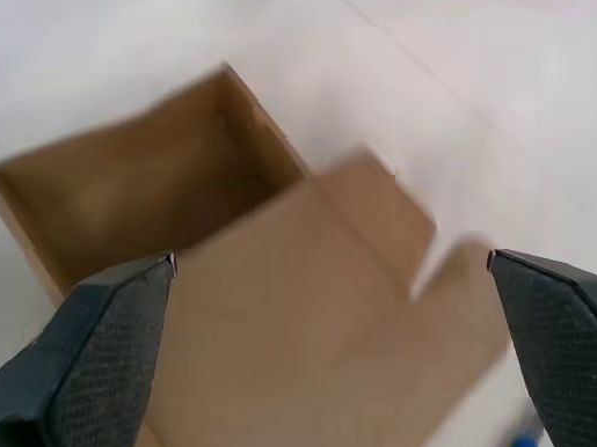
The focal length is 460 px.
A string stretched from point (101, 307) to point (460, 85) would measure 39.6 cm.
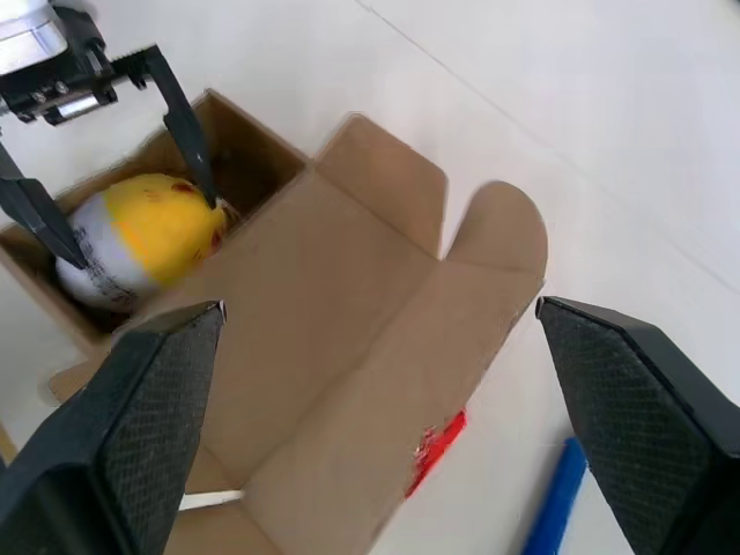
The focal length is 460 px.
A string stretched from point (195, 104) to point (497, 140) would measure 21.6 cm.
